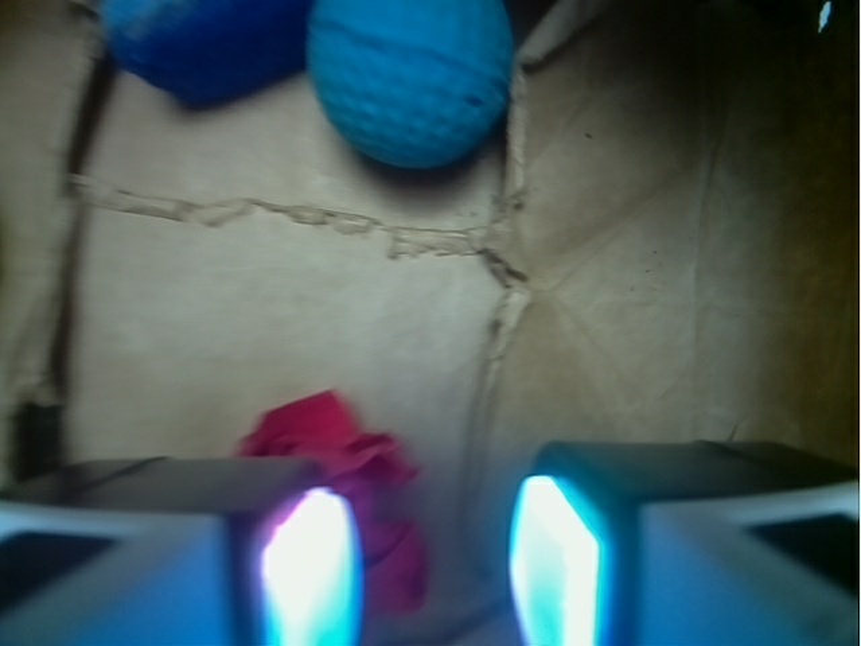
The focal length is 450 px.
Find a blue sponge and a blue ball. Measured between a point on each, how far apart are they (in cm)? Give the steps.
Blue sponge: at (205, 50), depth ≈ 8.7 cm
Blue ball: at (410, 74), depth ≈ 7.3 cm
Offset in the image plane ≈ 4.5 cm
Depth offset = 8.7 - 7.3 = 1.4 cm
Distance = √(offset in the image plane² + depth offset²) = √(4.5² + 1.4²) = 4.7 cm
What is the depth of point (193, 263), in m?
0.105
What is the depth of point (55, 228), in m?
0.100
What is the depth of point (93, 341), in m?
0.103
